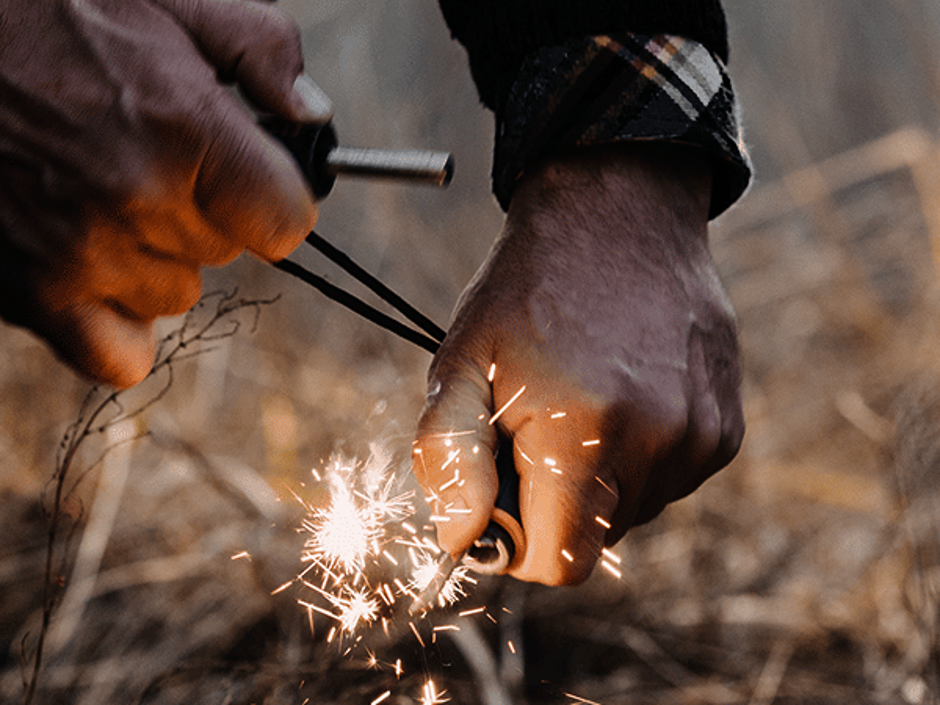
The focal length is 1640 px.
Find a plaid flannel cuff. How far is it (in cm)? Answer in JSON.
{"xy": [621, 107], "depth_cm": 54.2}
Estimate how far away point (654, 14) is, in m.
0.569
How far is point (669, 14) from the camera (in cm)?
57.1
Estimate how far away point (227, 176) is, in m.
0.473
